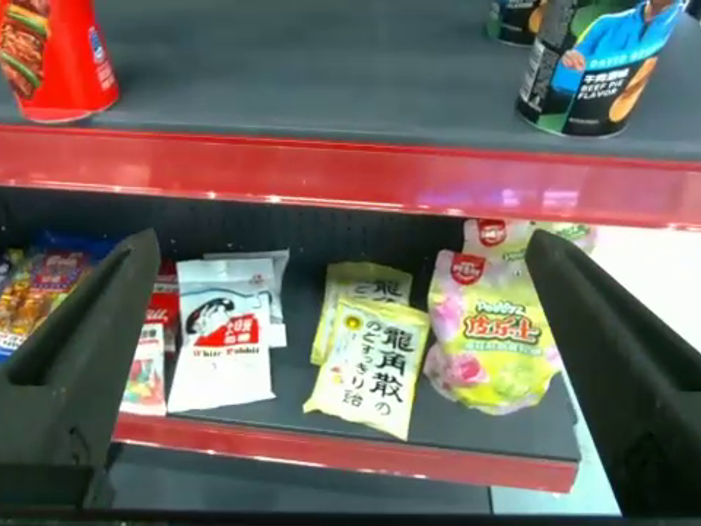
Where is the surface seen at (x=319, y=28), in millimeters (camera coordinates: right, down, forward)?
(-29, -214, 441)

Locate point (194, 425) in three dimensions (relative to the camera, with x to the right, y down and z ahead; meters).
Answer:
(-0.193, 0.203, 0.588)

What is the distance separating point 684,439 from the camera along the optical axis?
7.6 centimetres

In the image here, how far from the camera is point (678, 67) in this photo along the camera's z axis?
376 millimetres

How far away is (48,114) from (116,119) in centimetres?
4.0

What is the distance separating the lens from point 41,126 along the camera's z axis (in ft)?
0.961

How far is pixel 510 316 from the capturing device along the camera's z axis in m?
0.552

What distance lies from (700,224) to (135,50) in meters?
0.428

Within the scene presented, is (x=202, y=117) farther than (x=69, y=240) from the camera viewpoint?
No

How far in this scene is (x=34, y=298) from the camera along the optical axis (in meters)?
0.675

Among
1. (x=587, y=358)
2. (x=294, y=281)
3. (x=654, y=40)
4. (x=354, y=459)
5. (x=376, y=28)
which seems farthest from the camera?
(x=294, y=281)

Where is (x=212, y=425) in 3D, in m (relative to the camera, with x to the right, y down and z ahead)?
(-0.171, 0.202, 0.588)

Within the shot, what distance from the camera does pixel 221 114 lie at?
30.7 centimetres

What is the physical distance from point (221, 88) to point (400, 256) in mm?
478

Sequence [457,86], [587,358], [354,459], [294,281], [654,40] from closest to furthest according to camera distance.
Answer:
[587,358], [654,40], [457,86], [354,459], [294,281]

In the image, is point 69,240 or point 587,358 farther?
point 69,240

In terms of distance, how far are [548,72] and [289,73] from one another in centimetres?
17.9

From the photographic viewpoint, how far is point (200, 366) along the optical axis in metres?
0.617

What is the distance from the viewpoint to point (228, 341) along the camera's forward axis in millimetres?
634

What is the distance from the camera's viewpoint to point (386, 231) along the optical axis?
0.738m

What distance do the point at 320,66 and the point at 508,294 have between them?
318mm

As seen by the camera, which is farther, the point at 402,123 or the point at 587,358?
the point at 402,123
